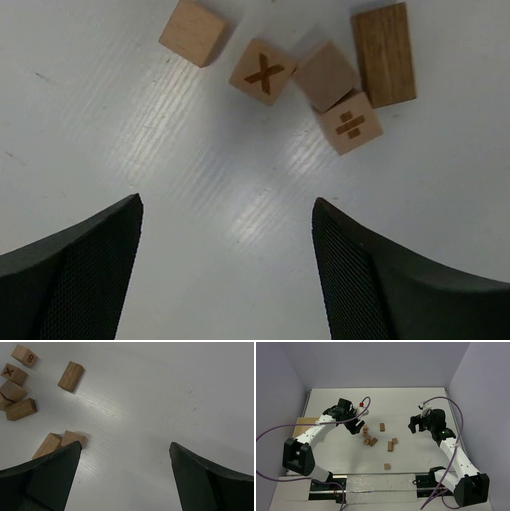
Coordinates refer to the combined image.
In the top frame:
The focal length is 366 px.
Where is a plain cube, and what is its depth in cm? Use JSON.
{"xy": [194, 32], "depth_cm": 20.7}
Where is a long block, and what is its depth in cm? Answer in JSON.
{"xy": [384, 54], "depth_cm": 22.3}
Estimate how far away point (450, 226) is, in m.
0.270
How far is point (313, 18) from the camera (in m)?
0.231
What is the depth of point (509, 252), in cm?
27.6
